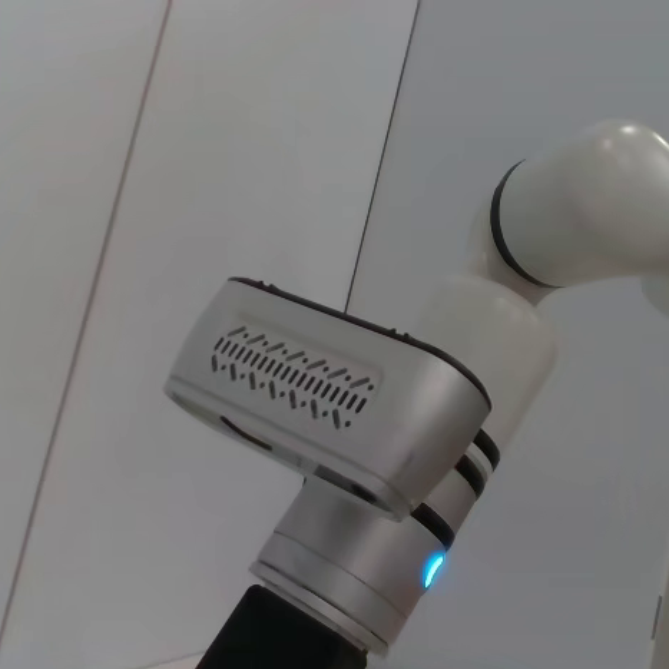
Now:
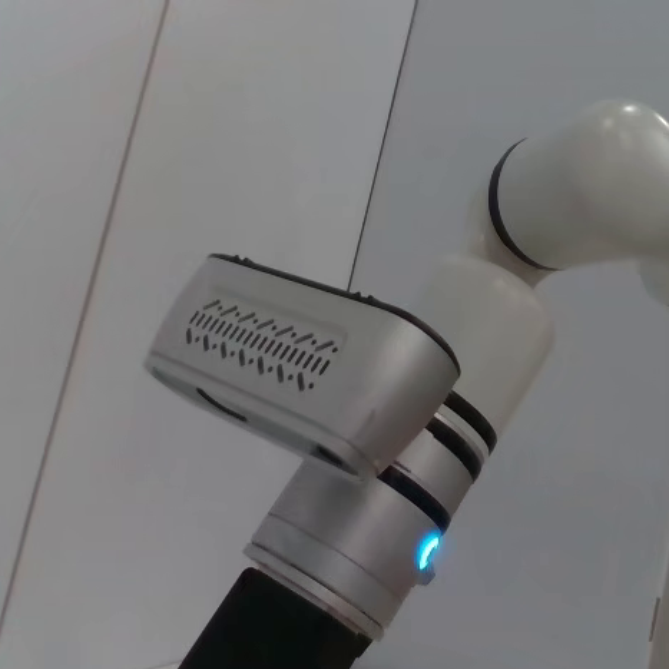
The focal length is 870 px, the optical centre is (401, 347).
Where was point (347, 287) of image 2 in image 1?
[349, 293]
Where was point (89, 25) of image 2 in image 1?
[93, 28]
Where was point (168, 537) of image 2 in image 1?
[170, 538]
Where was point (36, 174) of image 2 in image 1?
[40, 177]
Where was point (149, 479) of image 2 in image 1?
[152, 480]
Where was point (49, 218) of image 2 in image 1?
[53, 221]
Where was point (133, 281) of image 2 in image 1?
[136, 283]
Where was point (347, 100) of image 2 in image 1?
[349, 102]
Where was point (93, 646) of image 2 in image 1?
[96, 647]
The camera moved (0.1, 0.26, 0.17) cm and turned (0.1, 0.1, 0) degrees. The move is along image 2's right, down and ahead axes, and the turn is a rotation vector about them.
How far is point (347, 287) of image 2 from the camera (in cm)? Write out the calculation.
Same point in image 1: (349, 293)
Lens distortion: small
Without the rotation = (349, 293) rotated by (-0.1, -0.1, 0) degrees = (347, 295)
Parallax in y = 295 - 287 = 8 px, too small to triangulate
Depth by eye ≈ 98.0 cm
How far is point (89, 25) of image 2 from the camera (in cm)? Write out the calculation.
Same point in image 1: (93, 28)
Lens distortion: small
Without the rotation = (93, 28) rotated by (-0.1, -0.1, 0) degrees = (91, 30)
Parallax in y = 30 - 25 = 5 px, too small to triangulate
Depth by eye ≈ 56.4 cm
